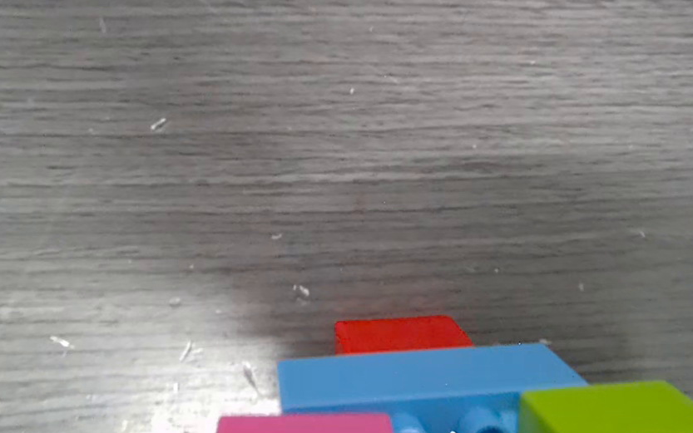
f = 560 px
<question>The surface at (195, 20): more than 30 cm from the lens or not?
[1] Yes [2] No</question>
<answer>[2]</answer>
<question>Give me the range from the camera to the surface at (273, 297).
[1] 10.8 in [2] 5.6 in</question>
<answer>[2]</answer>
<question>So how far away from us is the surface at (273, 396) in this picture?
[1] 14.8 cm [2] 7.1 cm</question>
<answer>[1]</answer>
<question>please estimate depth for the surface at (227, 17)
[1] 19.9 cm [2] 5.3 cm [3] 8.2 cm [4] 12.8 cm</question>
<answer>[4]</answer>
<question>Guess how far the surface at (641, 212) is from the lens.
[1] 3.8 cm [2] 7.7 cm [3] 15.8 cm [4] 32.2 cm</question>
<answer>[3]</answer>
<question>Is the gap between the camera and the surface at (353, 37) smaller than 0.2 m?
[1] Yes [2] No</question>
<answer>[1]</answer>
